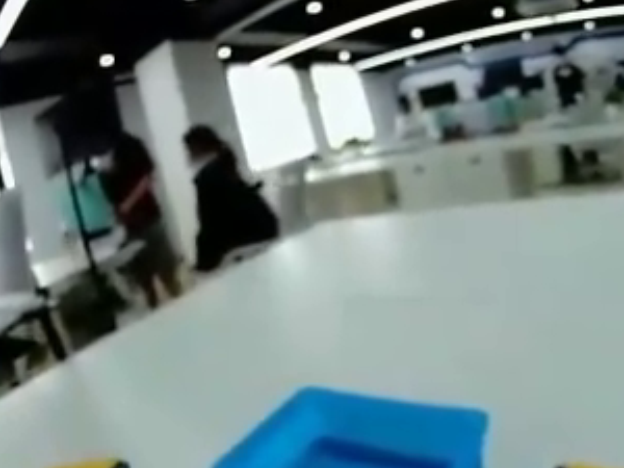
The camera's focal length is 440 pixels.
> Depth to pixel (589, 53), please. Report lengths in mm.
4225
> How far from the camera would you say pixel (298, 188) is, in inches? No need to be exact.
89
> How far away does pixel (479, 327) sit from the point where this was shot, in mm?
492
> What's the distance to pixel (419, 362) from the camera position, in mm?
457
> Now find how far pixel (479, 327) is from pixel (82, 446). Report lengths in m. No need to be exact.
0.50
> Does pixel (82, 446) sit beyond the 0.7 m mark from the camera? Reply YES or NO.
NO
